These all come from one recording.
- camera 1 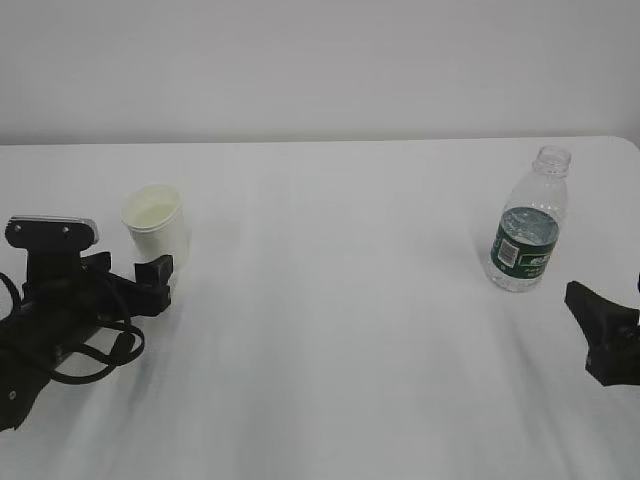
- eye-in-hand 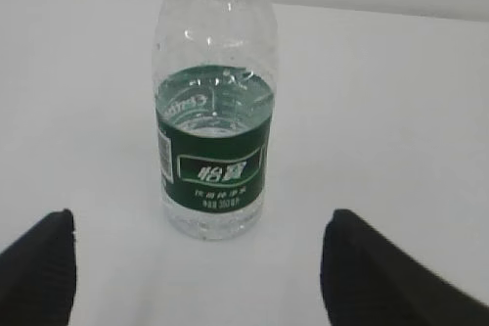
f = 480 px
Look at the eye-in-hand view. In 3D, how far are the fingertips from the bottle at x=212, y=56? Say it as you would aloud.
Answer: Three inches.
